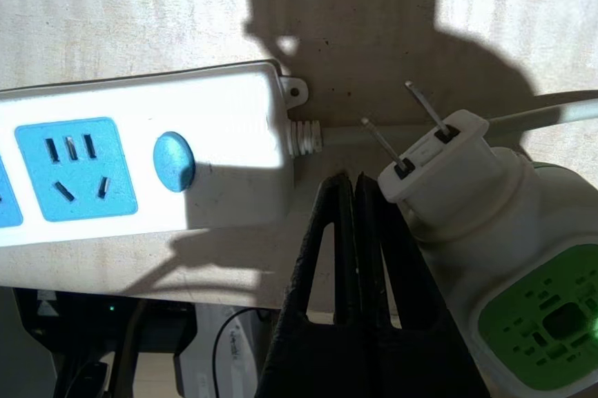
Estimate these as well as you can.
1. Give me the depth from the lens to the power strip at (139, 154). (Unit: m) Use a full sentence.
Measured from the camera, the power strip at (139, 154) is 0.154 metres away.
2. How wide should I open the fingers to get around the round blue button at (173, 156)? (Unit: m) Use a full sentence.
Side to side, the width of the round blue button at (173, 156) is about 0.014 metres.
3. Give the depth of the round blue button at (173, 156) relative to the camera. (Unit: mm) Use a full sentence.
The range from the camera to the round blue button at (173, 156) is 153 millimetres.
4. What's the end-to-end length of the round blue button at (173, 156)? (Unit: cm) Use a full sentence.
Measured end to end, the round blue button at (173, 156) is approximately 2.1 centimetres.
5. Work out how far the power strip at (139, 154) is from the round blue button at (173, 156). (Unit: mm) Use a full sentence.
Measured point to point, the power strip at (139, 154) and the round blue button at (173, 156) are 12 millimetres apart.
